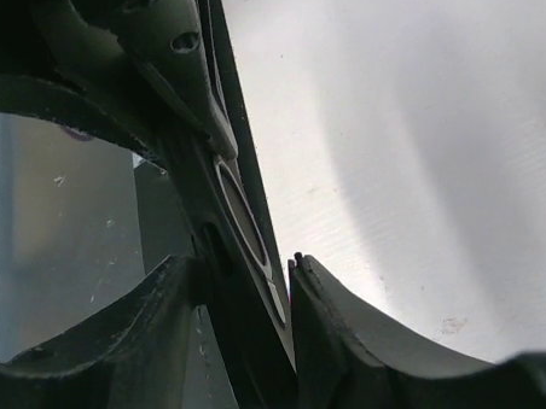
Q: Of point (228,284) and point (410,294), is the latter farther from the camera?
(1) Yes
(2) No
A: (1) Yes
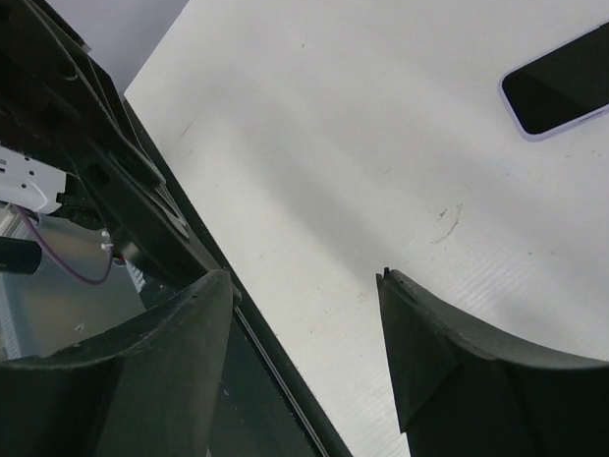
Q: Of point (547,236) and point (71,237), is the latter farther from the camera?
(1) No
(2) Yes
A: (2) Yes
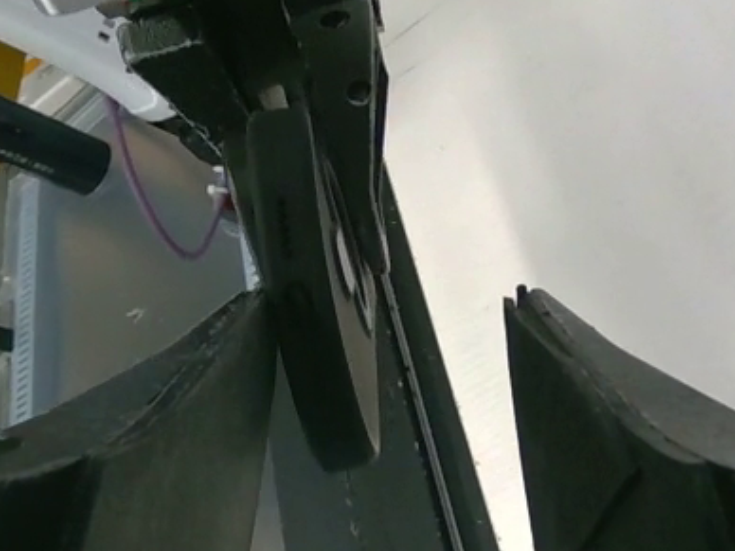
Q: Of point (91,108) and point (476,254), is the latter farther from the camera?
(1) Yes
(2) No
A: (2) No
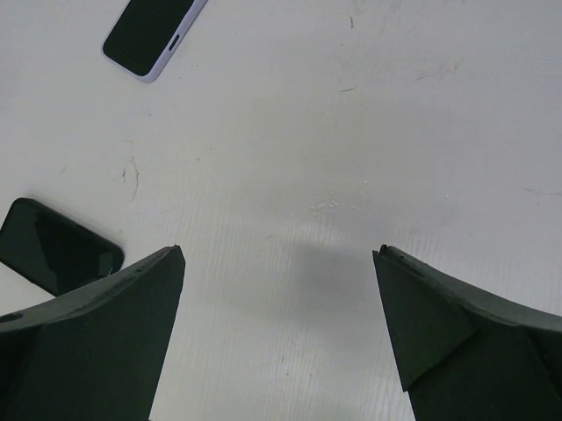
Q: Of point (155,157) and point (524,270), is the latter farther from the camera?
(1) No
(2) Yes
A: (1) No
